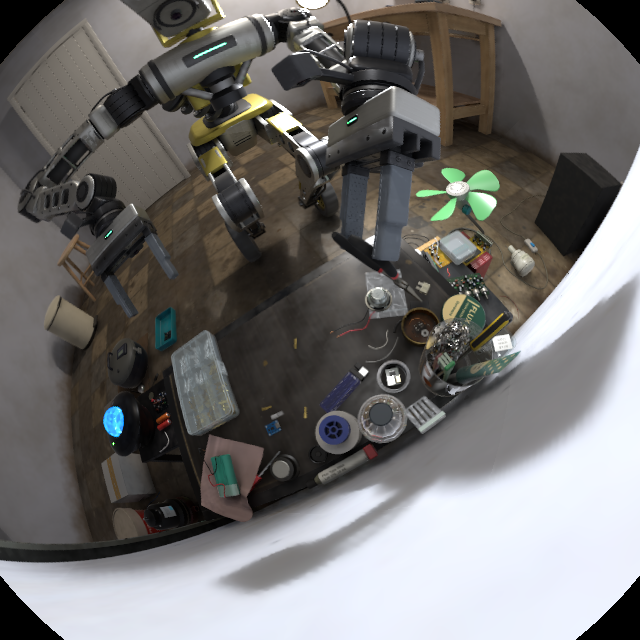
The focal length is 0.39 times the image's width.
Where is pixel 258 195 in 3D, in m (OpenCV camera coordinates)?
(-0.344, -0.697, 1.233)

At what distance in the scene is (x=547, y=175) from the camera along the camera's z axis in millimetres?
804

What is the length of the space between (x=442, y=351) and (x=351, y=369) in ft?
0.421

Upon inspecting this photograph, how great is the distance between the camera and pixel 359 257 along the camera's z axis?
22.7 centimetres

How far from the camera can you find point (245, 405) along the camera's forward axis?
0.362 metres

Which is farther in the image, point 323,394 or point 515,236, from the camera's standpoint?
point 515,236

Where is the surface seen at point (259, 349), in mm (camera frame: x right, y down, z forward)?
(-101, 49, 401)

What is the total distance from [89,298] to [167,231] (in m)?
1.040

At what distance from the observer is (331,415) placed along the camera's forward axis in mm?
275

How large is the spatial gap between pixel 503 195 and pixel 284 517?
1.321m

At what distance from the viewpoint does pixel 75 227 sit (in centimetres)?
18.4

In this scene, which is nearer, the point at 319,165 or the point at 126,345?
the point at 319,165

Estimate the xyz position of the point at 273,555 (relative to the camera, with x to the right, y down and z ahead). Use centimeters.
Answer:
(-1.9, 9.7, 6.8)

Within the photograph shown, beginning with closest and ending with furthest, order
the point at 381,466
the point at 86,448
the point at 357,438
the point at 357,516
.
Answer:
1. the point at 357,516
2. the point at 381,466
3. the point at 357,438
4. the point at 86,448

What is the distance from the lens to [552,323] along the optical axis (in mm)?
167

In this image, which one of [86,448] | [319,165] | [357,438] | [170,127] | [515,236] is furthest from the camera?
[170,127]

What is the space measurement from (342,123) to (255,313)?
340mm

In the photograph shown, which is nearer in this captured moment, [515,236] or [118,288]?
[118,288]

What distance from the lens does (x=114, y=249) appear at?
25.5cm

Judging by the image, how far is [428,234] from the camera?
0.817 m

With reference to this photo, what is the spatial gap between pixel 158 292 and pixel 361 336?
46.93 inches

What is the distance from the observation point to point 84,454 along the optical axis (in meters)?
0.794

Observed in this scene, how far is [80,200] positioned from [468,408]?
564 mm
